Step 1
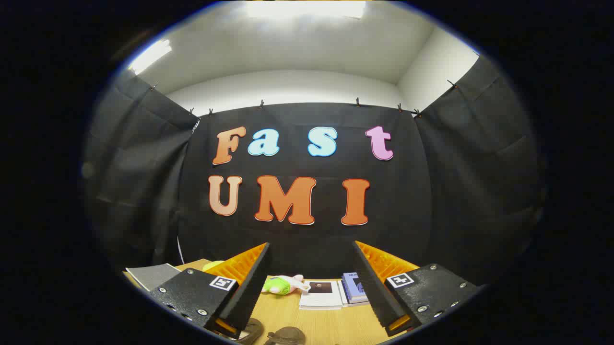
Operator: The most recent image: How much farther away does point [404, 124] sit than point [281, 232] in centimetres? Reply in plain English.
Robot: The depth of point [404, 124] exceeds that of point [281, 232] by 14.0cm.
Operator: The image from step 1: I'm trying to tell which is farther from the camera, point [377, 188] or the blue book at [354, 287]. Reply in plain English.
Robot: Depth comparison of point [377, 188] and the blue book at [354, 287]: the farther is point [377, 188].
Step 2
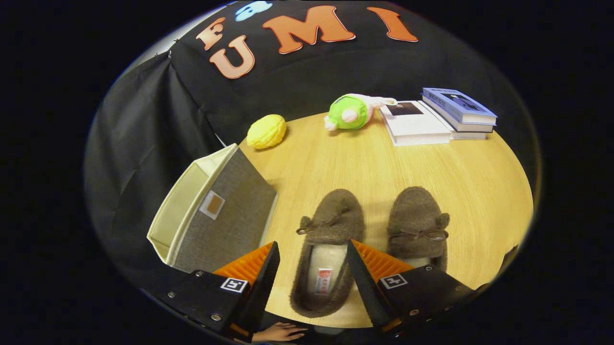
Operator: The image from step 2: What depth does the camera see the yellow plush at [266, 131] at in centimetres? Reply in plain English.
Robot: The distance between the lens and the yellow plush at [266, 131] is 51.6cm.
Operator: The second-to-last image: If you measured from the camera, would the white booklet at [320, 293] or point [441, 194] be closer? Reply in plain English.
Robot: Of point [441, 194] and the white booklet at [320, 293], the one nearer the lens is the white booklet at [320, 293].
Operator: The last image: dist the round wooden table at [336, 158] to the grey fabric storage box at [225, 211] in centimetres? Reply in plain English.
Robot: The straight-line distance between the round wooden table at [336, 158] and the grey fabric storage box at [225, 211] is 28.7cm.
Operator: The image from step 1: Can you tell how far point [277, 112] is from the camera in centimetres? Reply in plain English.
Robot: The distance from the camera to point [277, 112] comes out to 115.6cm.
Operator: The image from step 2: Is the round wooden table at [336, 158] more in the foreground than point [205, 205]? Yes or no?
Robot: No
